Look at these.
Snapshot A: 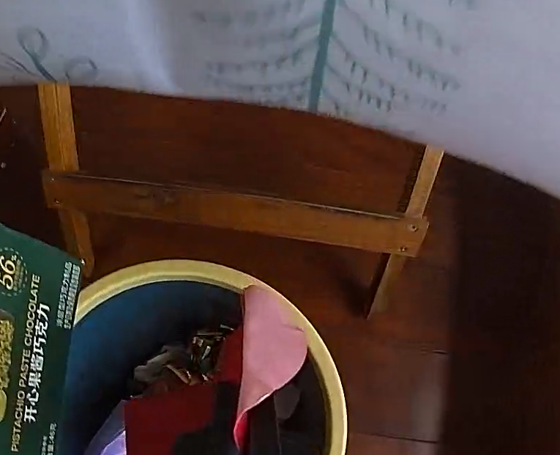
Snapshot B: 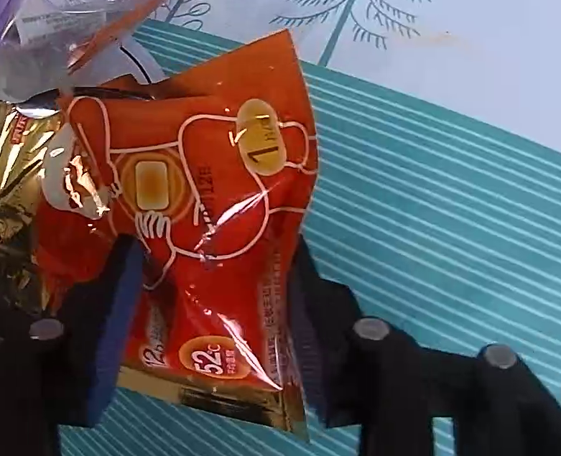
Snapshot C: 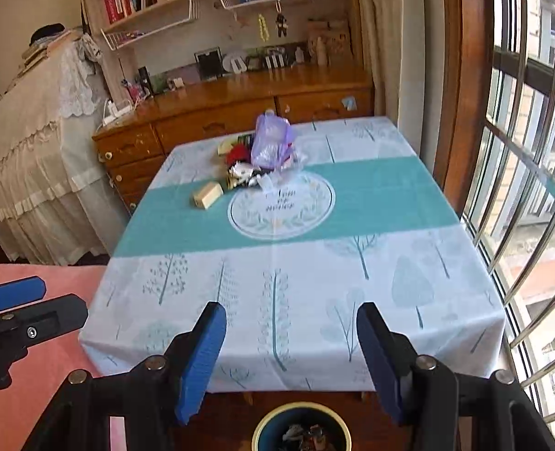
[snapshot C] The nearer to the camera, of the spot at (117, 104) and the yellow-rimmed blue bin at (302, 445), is the yellow-rimmed blue bin at (302, 445).
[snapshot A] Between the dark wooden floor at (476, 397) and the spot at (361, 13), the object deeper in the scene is the dark wooden floor at (476, 397).
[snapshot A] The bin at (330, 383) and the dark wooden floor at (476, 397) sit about 38.0cm from each other.
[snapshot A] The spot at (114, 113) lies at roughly 68.4cm from the camera.
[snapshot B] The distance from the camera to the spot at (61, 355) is 7.4cm.
